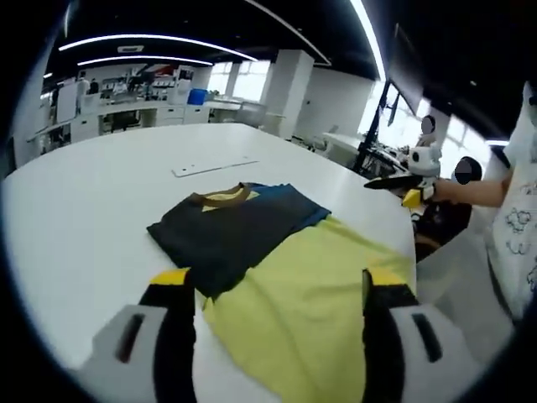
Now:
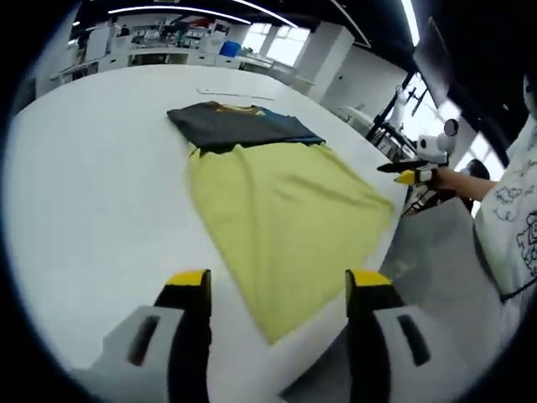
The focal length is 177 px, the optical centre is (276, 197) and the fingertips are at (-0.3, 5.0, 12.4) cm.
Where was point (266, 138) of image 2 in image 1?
[274, 241]
